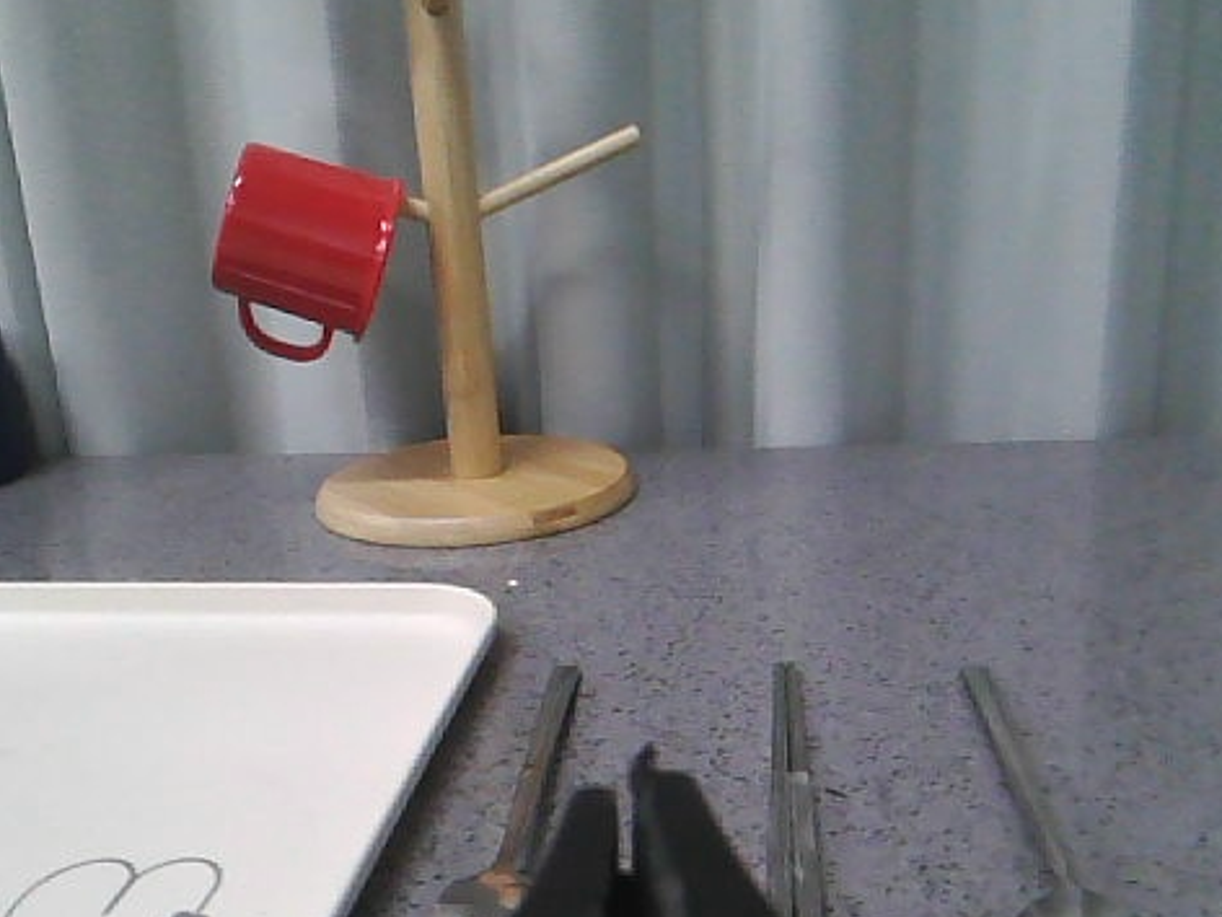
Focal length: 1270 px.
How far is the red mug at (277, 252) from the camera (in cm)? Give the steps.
Physical size ≈ 6.7 cm
Endpoints: (219, 237), (382, 279)
Size in the image = sqrt((382 - 219)^2 + (279 - 237)^2) = 168 px
Distance = focal length * physical size / size in the image = 1270 * 6.7 / 168 = 50.6 cm
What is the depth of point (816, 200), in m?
0.628
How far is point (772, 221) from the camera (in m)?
0.638
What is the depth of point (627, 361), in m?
0.673
